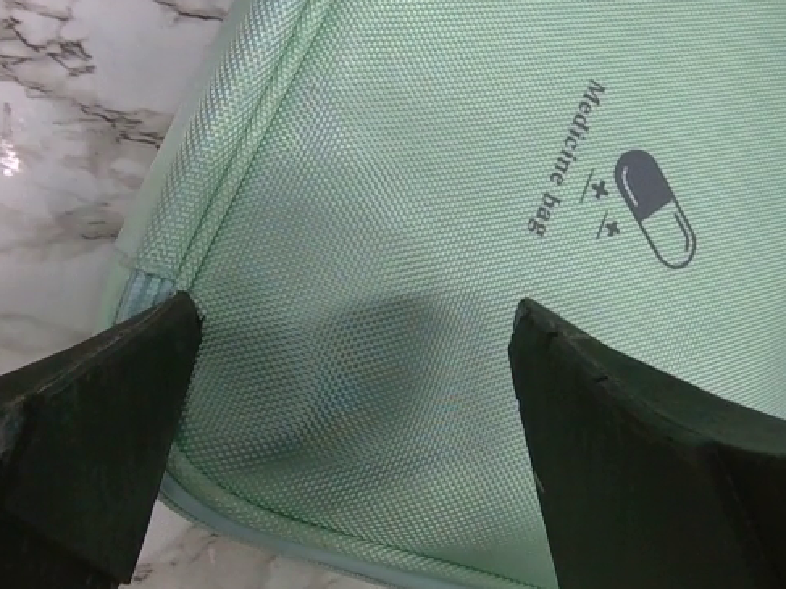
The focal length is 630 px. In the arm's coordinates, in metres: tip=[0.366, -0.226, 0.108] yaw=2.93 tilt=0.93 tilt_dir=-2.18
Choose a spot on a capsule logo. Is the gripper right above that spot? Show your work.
Capsule logo: pixel (641, 183)
Spot straight below the gripper: (307, 305)
Offset right in the image ≈ 0.122 m
Offset up in the image ≈ 0.032 m
Image right, in the arm's axes = (cos(yaw), sin(yaw)) = (cos(2.93), sin(2.93)) = (-0.978, 0.210)
Image up, in the arm's axes = (-sin(yaw), cos(yaw)) = (-0.210, -0.978)
Move = offset right × image right + offset up × image up = 0.122 × (-0.978, 0.210) + 0.032 × (-0.210, -0.978) = (-0.126, -0.006) m
Target = tip + move = (0.366, -0.226) + (-0.126, -0.006) = (0.240, -0.232) m
Length of the move = √((-0.126)² + (-0.006)²) = 0.126 m
Lined up (within 0.02 m)? 0.126 ≥ 0.02, so no
